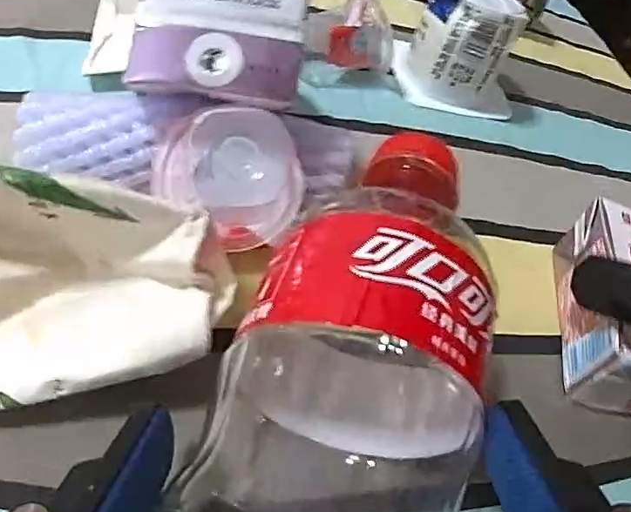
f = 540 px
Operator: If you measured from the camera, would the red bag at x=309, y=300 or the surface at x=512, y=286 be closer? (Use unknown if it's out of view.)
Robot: unknown
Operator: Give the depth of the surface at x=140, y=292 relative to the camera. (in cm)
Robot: Around 12.5 centimetres.
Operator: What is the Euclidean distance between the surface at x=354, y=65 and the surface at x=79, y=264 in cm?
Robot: Best guess: 16.3 centimetres.
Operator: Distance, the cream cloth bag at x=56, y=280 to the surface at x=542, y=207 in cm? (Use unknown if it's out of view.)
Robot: The distance is about 19.4 centimetres.
